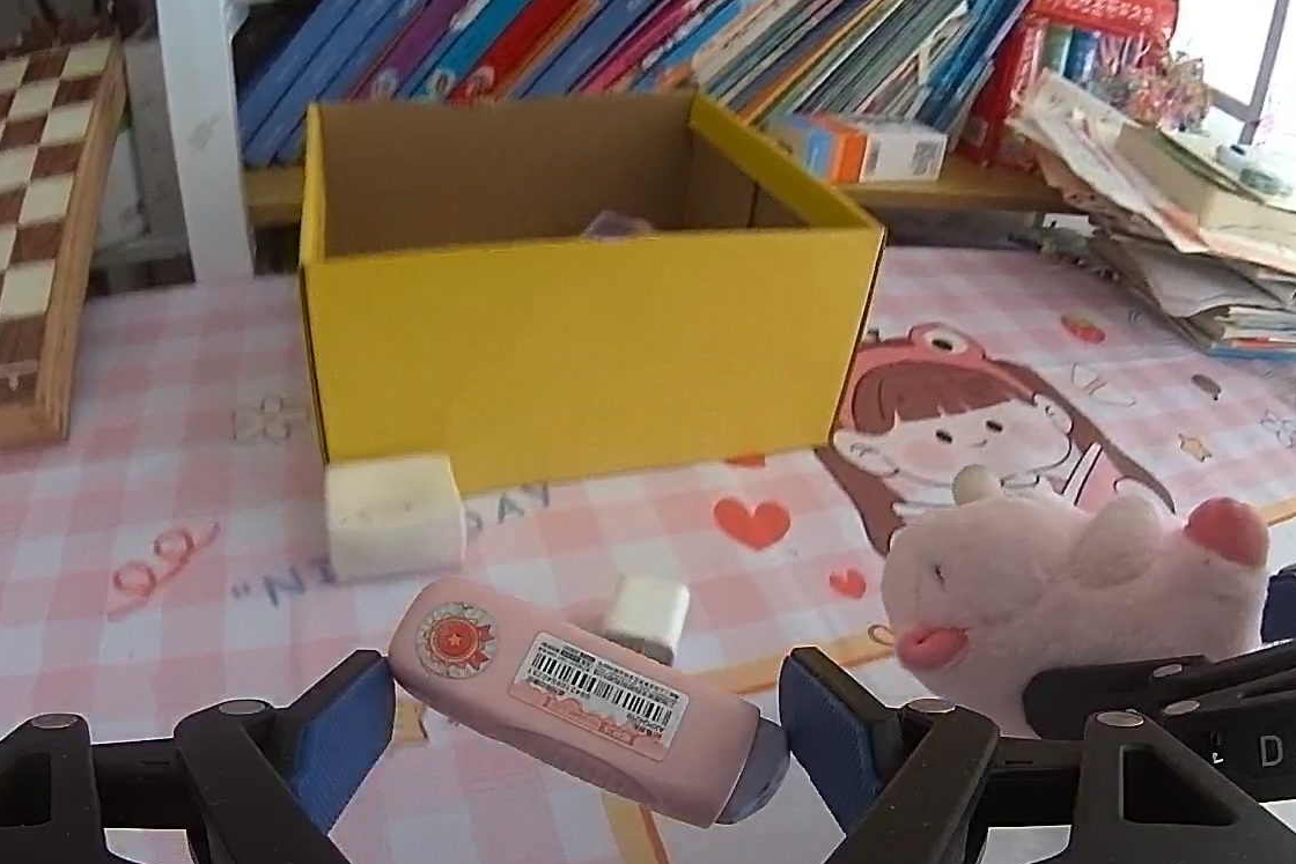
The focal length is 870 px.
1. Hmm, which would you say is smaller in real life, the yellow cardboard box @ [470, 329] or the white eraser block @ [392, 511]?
the white eraser block
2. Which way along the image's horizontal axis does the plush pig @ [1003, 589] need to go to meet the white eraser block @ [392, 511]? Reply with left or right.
left
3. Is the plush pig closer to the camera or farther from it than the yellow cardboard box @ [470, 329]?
closer
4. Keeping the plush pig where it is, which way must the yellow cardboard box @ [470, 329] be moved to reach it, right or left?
right
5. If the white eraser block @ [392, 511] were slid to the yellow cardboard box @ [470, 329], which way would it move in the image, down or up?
up
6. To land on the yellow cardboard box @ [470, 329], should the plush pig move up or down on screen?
up
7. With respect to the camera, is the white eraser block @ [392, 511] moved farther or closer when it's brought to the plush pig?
closer
